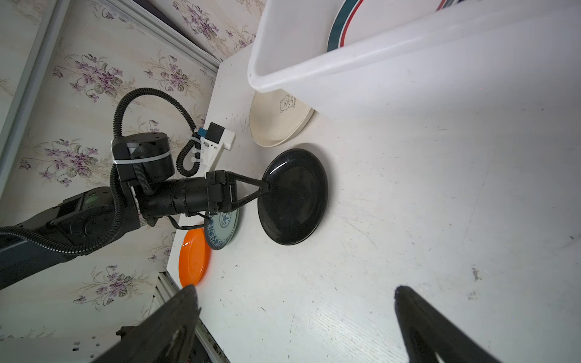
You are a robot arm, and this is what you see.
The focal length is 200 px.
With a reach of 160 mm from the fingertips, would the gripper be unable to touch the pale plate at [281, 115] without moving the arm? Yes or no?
yes

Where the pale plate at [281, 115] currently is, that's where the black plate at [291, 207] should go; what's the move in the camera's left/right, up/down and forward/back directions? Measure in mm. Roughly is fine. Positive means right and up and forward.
[-22, 171, 75]

